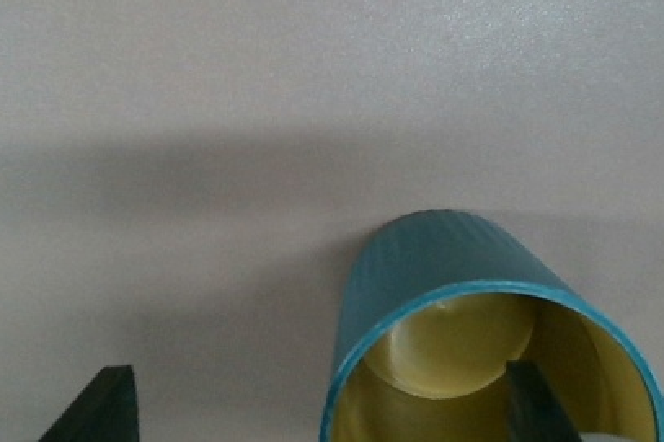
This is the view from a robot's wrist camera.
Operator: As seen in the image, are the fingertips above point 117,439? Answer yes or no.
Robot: yes
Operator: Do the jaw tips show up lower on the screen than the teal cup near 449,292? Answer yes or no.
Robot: yes
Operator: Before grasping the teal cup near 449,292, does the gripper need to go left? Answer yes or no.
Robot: no
